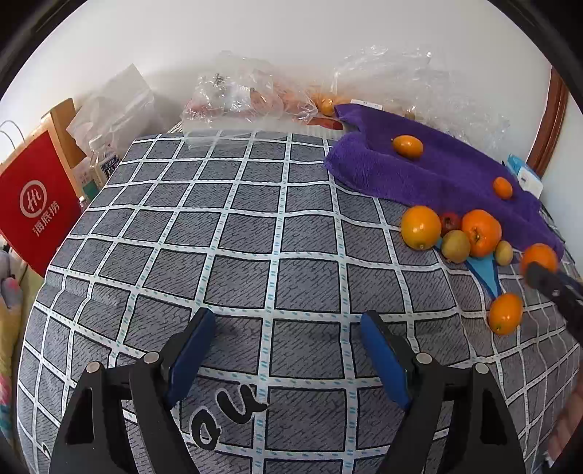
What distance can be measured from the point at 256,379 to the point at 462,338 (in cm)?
12.7

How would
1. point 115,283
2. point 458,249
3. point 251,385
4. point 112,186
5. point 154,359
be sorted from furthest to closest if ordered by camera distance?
point 112,186
point 458,249
point 115,283
point 251,385
point 154,359

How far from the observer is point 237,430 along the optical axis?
0.077 meters

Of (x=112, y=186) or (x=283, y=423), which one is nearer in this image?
(x=283, y=423)

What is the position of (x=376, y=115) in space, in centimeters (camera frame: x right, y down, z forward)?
(14.1, -21.8, 28.6)

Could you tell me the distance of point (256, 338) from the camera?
0.356 feet

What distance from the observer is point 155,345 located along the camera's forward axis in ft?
0.318

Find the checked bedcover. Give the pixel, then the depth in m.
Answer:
[255, 226], 0.159 m

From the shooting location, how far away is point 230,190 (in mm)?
181

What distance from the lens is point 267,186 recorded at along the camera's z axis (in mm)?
188

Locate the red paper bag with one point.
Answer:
[34,204]

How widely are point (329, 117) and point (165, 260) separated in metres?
0.357

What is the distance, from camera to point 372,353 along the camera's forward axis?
0.297 ft

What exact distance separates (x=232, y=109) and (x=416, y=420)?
33.7cm

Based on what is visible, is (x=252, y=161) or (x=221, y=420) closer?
(x=221, y=420)

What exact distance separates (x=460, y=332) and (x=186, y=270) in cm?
18.2

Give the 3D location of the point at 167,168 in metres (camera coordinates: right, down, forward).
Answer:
(-0.129, -0.090, 0.201)

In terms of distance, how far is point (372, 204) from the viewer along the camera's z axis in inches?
7.22

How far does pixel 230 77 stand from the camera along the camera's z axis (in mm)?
257
